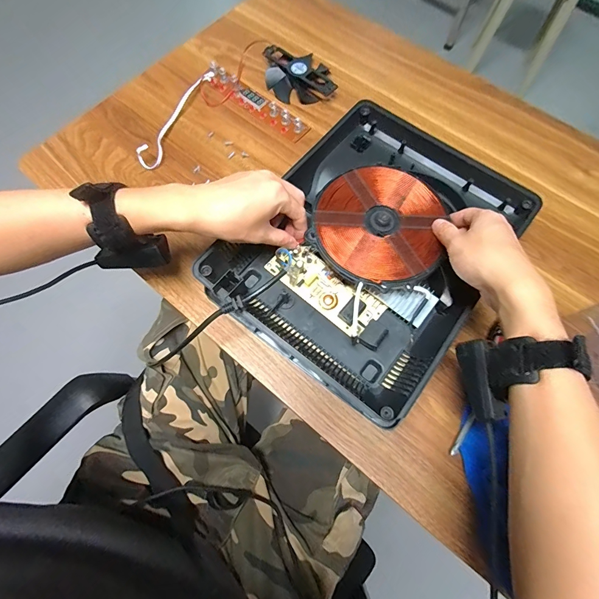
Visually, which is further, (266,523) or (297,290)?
(266,523)

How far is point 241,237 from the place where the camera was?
350mm

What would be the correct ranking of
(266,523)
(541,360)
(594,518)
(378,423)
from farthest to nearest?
(266,523), (378,423), (541,360), (594,518)

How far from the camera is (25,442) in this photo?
44.6 cm

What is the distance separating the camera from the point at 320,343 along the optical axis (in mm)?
389

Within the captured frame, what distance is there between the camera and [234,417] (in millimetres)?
510

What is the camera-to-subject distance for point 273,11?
0.61 meters

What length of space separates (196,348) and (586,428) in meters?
0.41

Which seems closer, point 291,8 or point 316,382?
point 316,382

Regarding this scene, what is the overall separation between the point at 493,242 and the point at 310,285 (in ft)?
0.64

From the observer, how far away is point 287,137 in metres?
0.52

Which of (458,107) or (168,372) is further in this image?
(458,107)

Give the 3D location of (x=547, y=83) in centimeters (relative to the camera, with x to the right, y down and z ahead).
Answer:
(141.0, -122.7, 193.9)

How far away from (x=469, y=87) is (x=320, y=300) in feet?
1.47

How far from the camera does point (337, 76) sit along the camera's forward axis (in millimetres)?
557

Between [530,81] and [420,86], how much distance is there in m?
1.53

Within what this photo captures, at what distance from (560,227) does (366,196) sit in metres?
0.29

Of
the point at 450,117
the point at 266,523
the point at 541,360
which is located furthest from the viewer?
the point at 450,117

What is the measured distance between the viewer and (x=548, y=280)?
43.8 centimetres

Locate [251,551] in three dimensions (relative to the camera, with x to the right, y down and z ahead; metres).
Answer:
(-0.062, 0.323, 0.436)

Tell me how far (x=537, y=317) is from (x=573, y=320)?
0.22 meters

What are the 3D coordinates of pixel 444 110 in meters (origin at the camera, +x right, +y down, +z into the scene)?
(0.228, -0.298, 0.539)

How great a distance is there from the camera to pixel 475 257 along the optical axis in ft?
1.00
